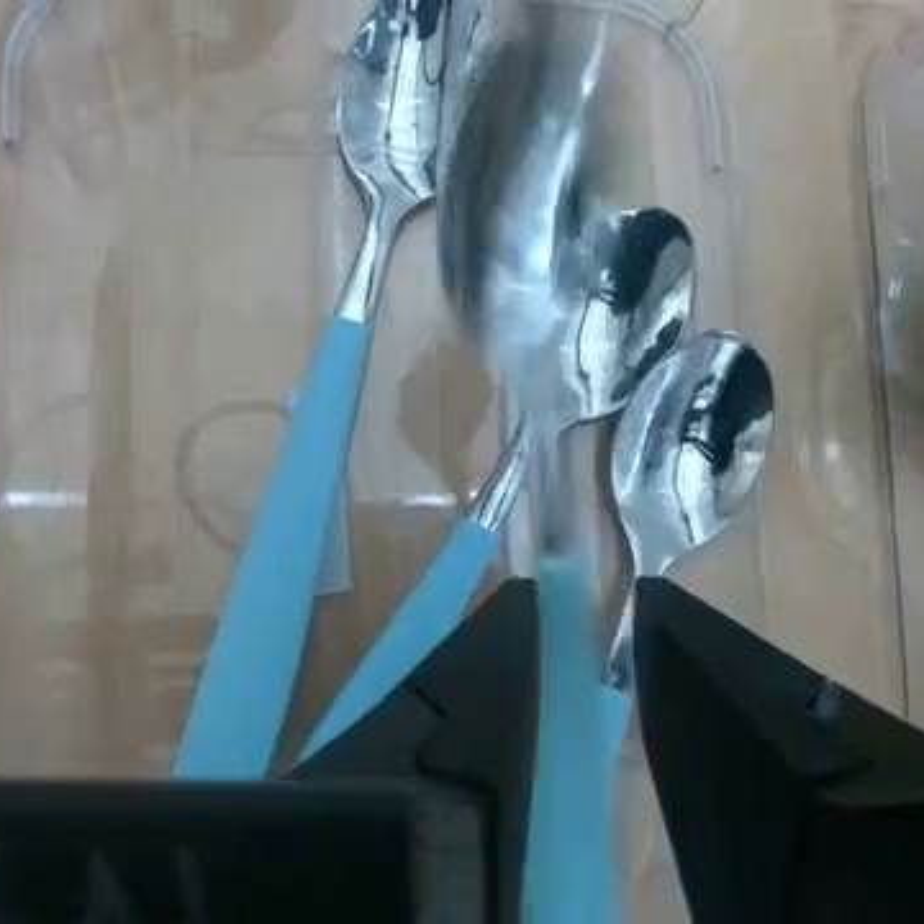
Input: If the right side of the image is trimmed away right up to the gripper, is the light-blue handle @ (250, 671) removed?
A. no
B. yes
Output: A
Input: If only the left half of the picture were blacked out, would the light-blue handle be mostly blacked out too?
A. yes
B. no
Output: A
